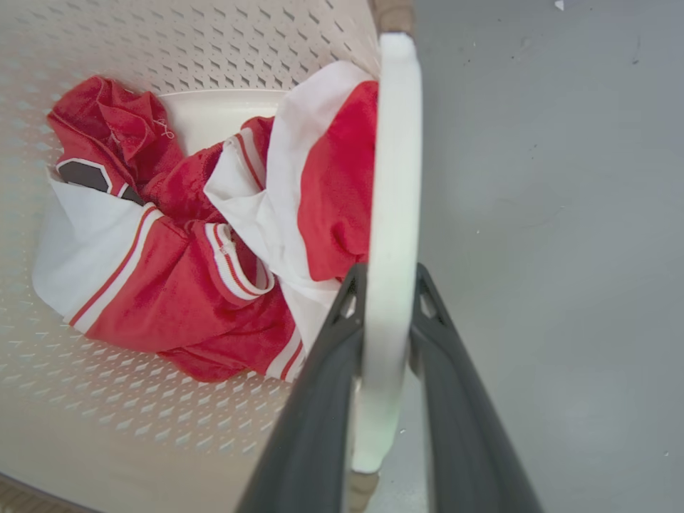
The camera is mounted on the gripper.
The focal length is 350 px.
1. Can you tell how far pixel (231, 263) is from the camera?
around 23.2cm
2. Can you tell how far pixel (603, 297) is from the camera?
around 22.2cm
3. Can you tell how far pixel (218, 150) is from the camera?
around 25.2cm
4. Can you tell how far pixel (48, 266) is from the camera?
around 28.2cm
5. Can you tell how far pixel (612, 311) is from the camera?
around 22.0cm
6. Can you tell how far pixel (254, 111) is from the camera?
around 27.7cm
